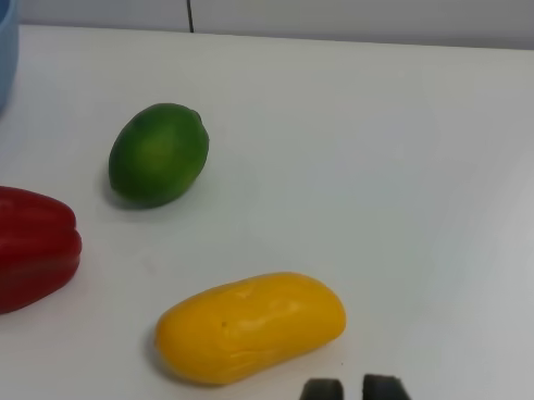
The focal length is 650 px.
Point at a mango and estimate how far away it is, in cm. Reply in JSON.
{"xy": [250, 327], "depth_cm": 37.0}
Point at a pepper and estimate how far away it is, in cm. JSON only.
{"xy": [25, 245], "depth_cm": 38.9}
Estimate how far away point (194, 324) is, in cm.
36.5
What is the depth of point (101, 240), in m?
0.465
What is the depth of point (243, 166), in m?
0.520
